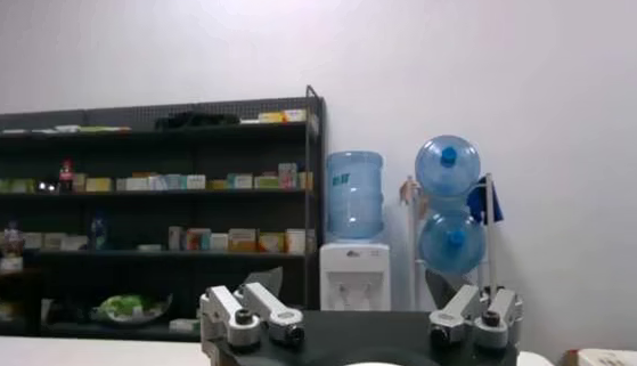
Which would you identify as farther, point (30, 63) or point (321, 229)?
point (30, 63)

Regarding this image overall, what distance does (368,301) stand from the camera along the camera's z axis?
1.575 meters

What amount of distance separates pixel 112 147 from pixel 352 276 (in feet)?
5.327

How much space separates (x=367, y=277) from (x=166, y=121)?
1286 millimetres

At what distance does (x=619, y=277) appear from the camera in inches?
67.73

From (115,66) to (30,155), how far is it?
2.498 ft

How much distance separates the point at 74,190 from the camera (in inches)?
82.36

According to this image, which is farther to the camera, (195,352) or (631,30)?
(631,30)

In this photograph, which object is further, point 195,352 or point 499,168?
point 499,168

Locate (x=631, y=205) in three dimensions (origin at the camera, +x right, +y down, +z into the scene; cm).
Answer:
(153.2, 11.1, 173.3)

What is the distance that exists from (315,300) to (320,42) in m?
1.407

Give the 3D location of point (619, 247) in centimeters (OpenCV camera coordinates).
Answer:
(146.7, 31.6, 173.0)

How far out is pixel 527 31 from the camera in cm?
188.9

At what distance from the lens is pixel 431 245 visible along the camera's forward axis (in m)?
1.527

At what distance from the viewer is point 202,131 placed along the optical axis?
6.251 feet

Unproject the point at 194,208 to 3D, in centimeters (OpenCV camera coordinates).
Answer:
(-70.1, 14.2, 214.8)

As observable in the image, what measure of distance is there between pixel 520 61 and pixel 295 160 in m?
1.289

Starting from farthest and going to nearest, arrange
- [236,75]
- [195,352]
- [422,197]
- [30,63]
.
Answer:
[30,63] → [236,75] → [422,197] → [195,352]

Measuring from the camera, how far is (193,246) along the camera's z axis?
2041 millimetres

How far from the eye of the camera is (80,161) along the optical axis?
90.95 inches

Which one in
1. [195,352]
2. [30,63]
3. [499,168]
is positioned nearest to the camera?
[195,352]

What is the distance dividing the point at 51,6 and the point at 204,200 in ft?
5.508

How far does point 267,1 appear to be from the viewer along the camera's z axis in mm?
2193
